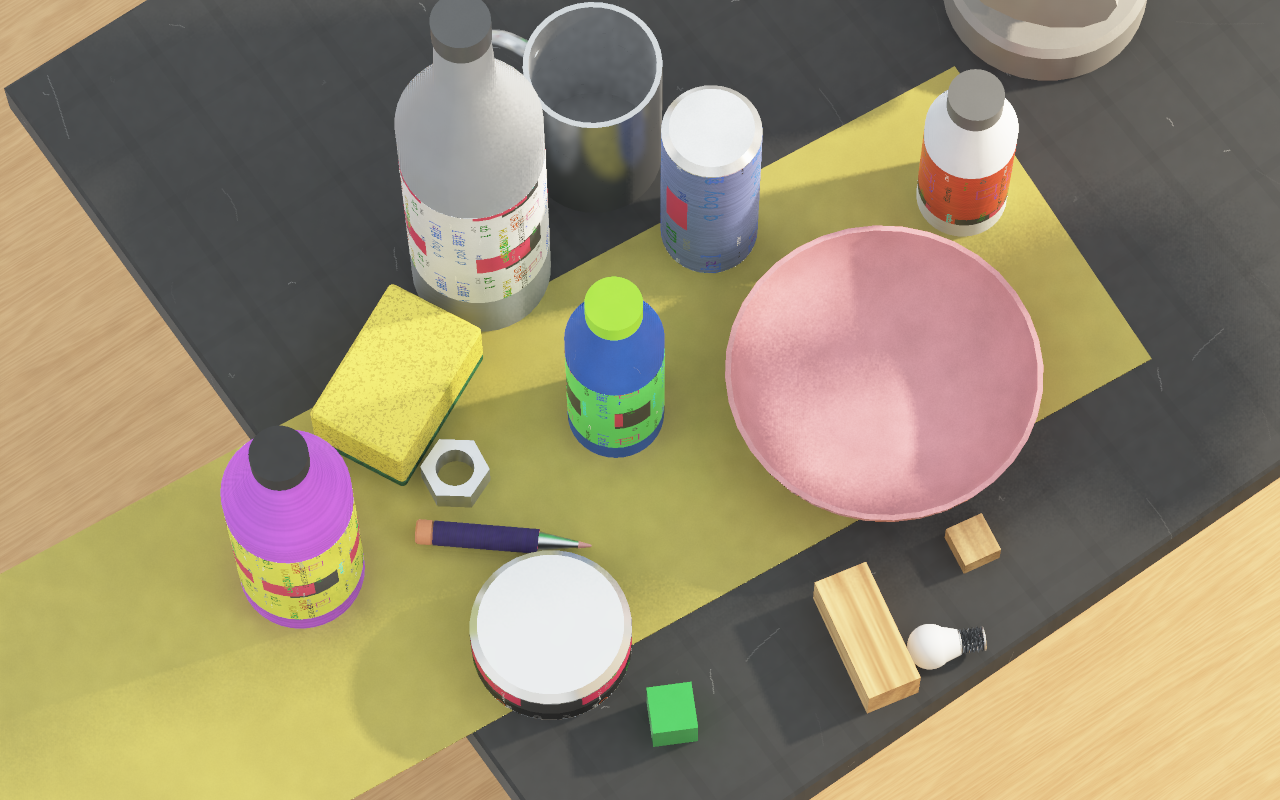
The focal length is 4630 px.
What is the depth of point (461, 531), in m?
2.460
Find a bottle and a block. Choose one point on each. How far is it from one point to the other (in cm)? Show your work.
Bottle: pixel (474, 175), depth ≈ 233.8 cm
Block: pixel (672, 714), depth ≈ 241.3 cm
Gap in the image plane ≈ 29.5 cm
Depth gap = 241.3 - 233.8 = 7.5 cm
Distance = √(gap in the image plane² + depth gap²) = √(29.5² + 7.5²) = 30.4 cm
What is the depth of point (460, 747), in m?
3.152
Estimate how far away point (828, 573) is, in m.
2.466
